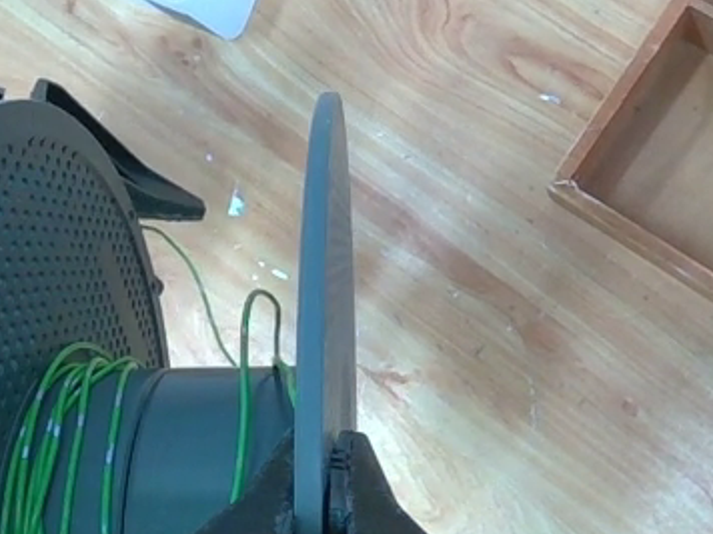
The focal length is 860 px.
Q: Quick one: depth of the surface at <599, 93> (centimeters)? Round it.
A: 39 cm
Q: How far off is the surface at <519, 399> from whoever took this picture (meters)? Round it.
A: 0.39 m
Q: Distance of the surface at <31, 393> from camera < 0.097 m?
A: No
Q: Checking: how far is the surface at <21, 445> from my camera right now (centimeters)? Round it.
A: 16 cm
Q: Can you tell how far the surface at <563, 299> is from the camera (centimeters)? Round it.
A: 39 cm
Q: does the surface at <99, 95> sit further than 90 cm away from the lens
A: No
